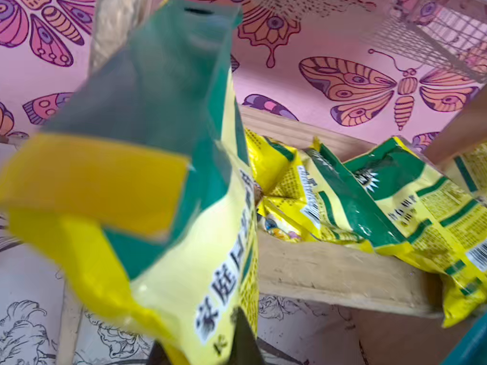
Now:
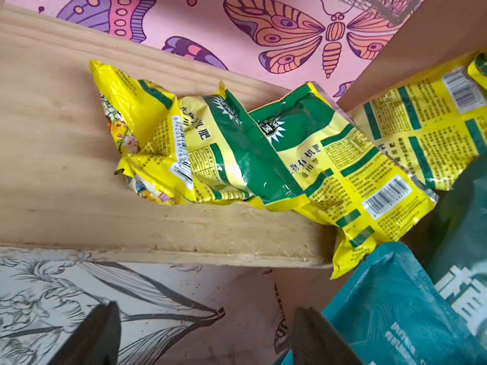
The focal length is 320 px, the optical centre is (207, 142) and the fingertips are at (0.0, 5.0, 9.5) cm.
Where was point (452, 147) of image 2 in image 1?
out of view
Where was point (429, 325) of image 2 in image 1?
out of view
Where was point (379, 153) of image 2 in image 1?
[478, 205]
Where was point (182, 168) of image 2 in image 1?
[312, 209]
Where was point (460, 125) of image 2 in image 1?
out of view
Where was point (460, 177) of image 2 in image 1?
out of view
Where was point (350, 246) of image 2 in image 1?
[461, 295]
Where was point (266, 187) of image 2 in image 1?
[371, 232]
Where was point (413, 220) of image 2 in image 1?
out of view
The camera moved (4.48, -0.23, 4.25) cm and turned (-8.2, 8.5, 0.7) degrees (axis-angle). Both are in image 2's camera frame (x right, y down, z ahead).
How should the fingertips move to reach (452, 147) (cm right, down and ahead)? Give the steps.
In image 1: out of view, so can't triangulate
Estimated depth ≈ 24.9 cm
Right of the camera = (x - centre x) × depth / focal length = (452 - 207) × 24.9 / 320 = 19.1 cm
Down from the camera = (y - centre y) × depth / focal length = (147 - 142) × 24.9 / 320 = 0.4 cm
From the fingertips = (right, down, depth) - fingertips = (19.1, 0.4, 24.9) - (0.0, 5.0, 9.5) = (19.1, -4.6, 15.4) cm
Between the fingers? no
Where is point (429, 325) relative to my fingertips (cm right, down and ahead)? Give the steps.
In image 1: out of view, so can't triangulate
Estimated depth ≈ 19.8 cm
Right of the camera ≈ 13.8 cm
Down from the camera ≈ 10.6 cm
From the fingertips = (right, down, depth) - fingertips = (13.8, 10.6, 19.8) - (0.0, 5.0, 9.5) = (13.8, 5.6, 10.3) cm
Between the fingers? no
